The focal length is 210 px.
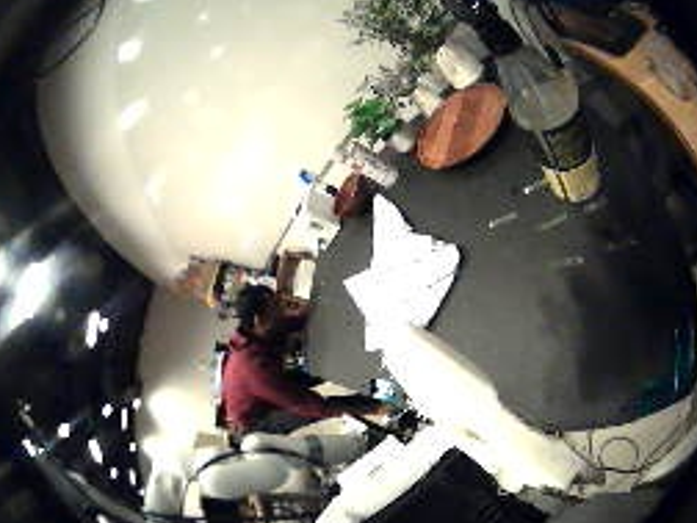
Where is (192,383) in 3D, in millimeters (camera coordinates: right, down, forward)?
(-3640, 2789, 3727)

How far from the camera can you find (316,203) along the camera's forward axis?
941 mm

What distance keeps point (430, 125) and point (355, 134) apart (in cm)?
22.2

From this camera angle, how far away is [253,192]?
1259 millimetres

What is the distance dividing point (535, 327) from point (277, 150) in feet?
3.867

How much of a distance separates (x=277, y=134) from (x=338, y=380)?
3.484 feet

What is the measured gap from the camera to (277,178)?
1.143 m

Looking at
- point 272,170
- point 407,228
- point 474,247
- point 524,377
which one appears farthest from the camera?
point 272,170

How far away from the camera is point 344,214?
71.2 centimetres

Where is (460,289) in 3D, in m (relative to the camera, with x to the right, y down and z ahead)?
(0.197, 0.050, 0.338)

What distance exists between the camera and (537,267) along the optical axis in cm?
22.5

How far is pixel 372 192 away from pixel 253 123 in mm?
678

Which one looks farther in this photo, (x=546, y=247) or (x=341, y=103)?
(x=341, y=103)

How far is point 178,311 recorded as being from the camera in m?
4.115

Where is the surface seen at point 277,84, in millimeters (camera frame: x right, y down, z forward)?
(-302, -722, 671)

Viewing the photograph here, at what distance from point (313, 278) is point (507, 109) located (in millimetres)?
1002

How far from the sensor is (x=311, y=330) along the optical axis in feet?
2.915

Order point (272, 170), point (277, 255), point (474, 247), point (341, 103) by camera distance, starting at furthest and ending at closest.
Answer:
point (277, 255) > point (272, 170) > point (341, 103) > point (474, 247)

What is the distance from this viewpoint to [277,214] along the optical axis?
143.3 cm

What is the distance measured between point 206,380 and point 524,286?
18.957 feet

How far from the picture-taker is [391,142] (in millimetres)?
581

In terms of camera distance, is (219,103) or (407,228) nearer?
(407,228)

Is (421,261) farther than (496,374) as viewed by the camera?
Yes
